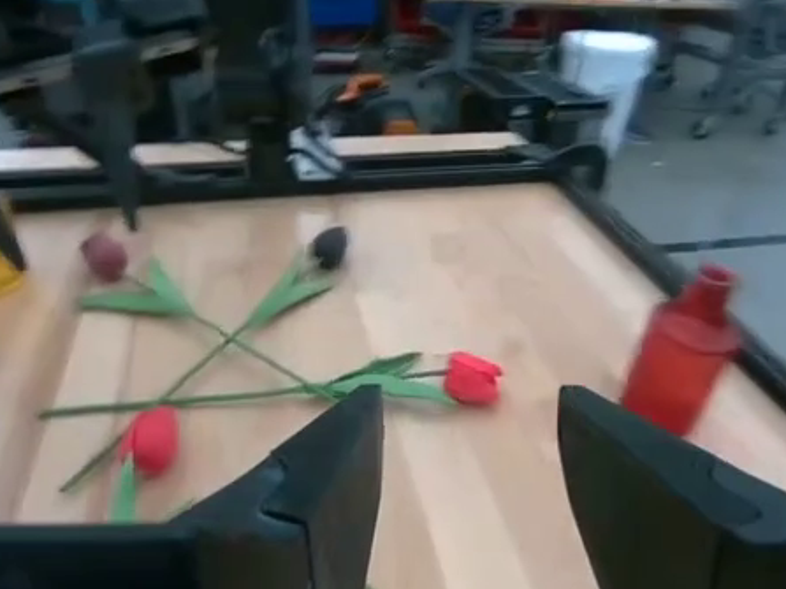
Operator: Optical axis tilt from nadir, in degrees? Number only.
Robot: 54
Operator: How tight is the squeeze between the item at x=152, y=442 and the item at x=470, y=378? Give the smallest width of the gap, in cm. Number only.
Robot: 18.3
